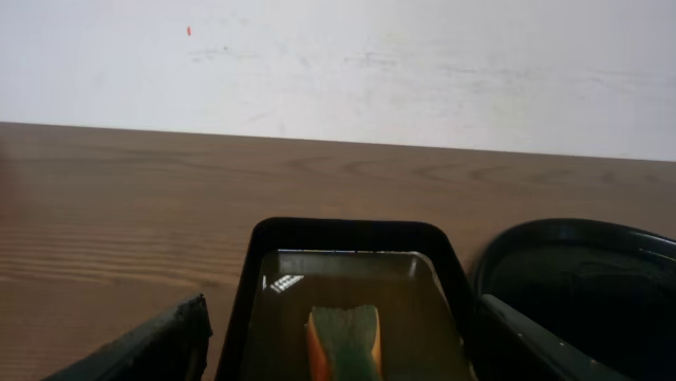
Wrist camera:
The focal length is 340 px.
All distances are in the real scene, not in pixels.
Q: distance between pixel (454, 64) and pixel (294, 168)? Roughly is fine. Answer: ~0.30 m.
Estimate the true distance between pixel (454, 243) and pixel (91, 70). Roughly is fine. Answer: ~0.59 m.
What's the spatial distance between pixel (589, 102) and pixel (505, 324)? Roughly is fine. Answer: ~0.67 m.
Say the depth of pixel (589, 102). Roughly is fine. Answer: ~0.58 m.
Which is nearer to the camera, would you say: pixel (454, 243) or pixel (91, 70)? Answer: Pixel (454, 243).
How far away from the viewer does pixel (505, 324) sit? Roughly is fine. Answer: ~0.08 m.
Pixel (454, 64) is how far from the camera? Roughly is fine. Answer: ~0.54 m.
